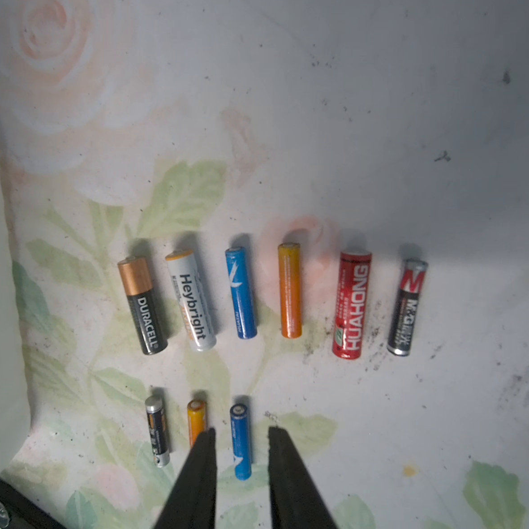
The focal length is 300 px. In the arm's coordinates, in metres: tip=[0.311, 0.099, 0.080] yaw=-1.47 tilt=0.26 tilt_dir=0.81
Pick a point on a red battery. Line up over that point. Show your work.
Red battery: pixel (354, 270)
Going straight down, the gripper lands at: (255, 339)
Offset right in the image ≈ 0.042 m
Offset up in the image ≈ 0.039 m
Image right, in the arm's axes = (cos(yaw), sin(yaw)) = (cos(-1.47), sin(-1.47)) = (0.101, -0.995)
Image up, in the arm's axes = (-sin(yaw), cos(yaw)) = (0.995, 0.101)
Move = offset right × image right + offset up × image up = 0.042 × (0.101, -0.995) + 0.039 × (0.995, 0.101) = (0.043, -0.038) m
Goal = tip + move = (0.311, 0.099) + (0.043, -0.038) = (0.354, 0.061) m
Distance to move = √(0.043² + (-0.038)²) = 0.057 m
Lined up before the move (within 0.02 m)? 0.057 ≥ 0.02, so no
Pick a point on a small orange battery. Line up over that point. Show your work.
Small orange battery: pixel (289, 250)
Going straight down, the gripper lands at: (255, 339)
Offset right in the image ≈ 0.014 m
Offset up in the image ≈ 0.046 m
Image right, in the arm's axes = (cos(yaw), sin(yaw)) = (cos(-1.47), sin(-1.47)) = (0.101, -0.995)
Image up, in the arm's axes = (-sin(yaw), cos(yaw)) = (0.995, 0.101)
Move = offset right × image right + offset up × image up = 0.014 × (0.101, -0.995) + 0.046 × (0.995, 0.101) = (0.047, -0.009) m
Goal = tip + move = (0.311, 0.099) + (0.047, -0.009) = (0.358, 0.090) m
Distance to move = √(0.047² + (-0.009)²) = 0.048 m
Lined up before the move (within 0.02 m)? 0.048 ≥ 0.02, so no
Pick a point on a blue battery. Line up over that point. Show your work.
Blue battery: pixel (235, 255)
Going straight down, the gripper lands at: (255, 339)
Offset right in the image ≈ -0.011 m
Offset up in the image ≈ 0.042 m
Image right, in the arm's axes = (cos(yaw), sin(yaw)) = (cos(-1.47), sin(-1.47)) = (0.101, -0.995)
Image up, in the arm's axes = (-sin(yaw), cos(yaw)) = (0.995, 0.101)
Move = offset right × image right + offset up × image up = -0.011 × (0.101, -0.995) + 0.042 × (0.995, 0.101) = (0.041, 0.015) m
Goal = tip + move = (0.311, 0.099) + (0.041, 0.015) = (0.352, 0.114) m
Distance to move = √(0.041² + 0.015²) = 0.044 m
Lined up before the move (within 0.02 m)? 0.044 ≥ 0.02, so no
